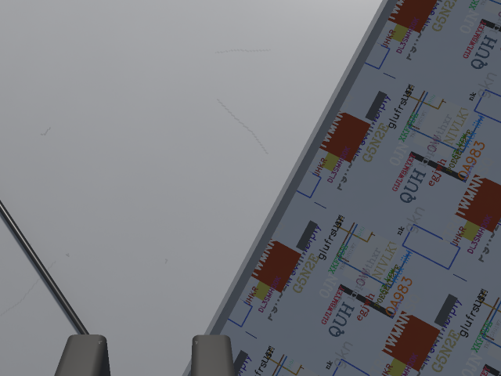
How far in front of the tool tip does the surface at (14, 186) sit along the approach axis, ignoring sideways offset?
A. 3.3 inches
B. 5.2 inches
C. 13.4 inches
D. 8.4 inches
D.
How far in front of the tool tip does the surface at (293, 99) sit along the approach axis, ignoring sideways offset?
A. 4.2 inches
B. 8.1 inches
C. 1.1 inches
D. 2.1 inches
B.
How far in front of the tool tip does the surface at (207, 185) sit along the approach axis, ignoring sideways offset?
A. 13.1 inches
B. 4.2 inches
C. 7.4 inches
C.
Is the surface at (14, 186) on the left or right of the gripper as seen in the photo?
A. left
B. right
A.
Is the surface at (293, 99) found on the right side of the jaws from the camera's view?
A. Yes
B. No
A.
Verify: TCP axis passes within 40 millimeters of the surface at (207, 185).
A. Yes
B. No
B.
